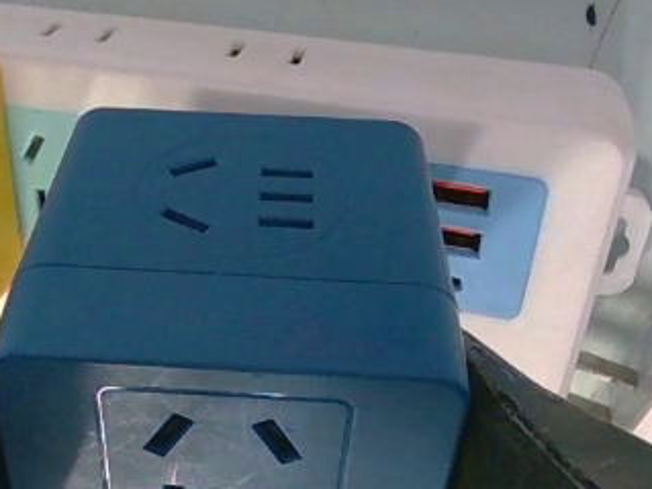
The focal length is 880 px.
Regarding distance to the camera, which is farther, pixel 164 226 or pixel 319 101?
pixel 319 101

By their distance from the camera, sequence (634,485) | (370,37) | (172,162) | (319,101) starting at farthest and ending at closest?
(370,37) > (319,101) > (172,162) > (634,485)

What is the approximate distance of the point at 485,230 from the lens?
0.178 meters

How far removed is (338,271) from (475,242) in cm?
7.5

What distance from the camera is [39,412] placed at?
0.337 feet

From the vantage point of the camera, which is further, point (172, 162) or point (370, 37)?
point (370, 37)

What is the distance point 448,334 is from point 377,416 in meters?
0.013

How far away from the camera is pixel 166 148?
0.429 feet

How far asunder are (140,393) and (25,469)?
0.071 ft

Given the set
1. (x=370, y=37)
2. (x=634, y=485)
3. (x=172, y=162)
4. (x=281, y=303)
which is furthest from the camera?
(x=370, y=37)

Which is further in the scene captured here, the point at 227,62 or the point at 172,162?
the point at 227,62

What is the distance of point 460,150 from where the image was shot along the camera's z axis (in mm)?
170

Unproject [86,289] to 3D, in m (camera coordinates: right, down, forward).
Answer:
(-0.029, 0.006, 0.106)

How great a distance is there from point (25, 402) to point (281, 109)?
88 mm

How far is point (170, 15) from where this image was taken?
0.646ft

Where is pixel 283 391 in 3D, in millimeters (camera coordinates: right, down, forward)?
(-5, 17, 101)

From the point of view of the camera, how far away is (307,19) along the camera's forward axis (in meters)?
0.192

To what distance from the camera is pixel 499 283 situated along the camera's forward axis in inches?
7.24

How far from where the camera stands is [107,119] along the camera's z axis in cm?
13.5

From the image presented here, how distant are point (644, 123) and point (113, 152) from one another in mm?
118

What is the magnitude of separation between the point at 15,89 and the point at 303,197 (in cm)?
8.7

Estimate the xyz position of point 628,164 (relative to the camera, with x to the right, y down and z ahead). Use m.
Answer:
(0.055, -0.015, 0.167)

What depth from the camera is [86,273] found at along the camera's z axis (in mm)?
108
